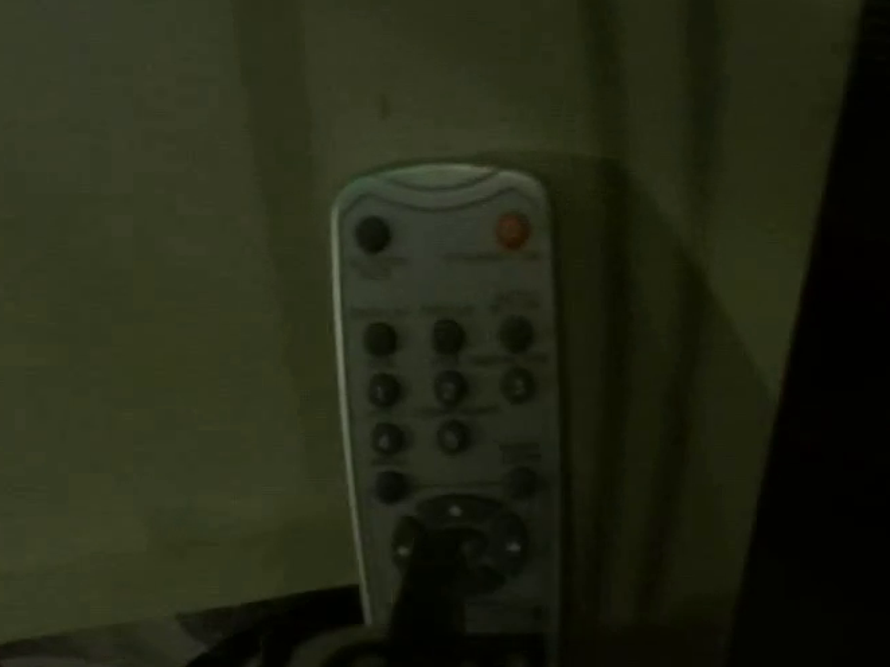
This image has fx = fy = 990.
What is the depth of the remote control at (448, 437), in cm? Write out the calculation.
Physical span ≈ 4.8 cm
Edges: (344, 443), (562, 431)
Span in pixels = √((562 - 344)² + (443 - 431)²) = 218 px
Distance = focal length × physical span / span in pixels = 990 × 4.8 / 218 = 21.8 cm
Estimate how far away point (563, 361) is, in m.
0.225
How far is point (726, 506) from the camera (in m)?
0.259
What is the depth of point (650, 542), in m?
0.268
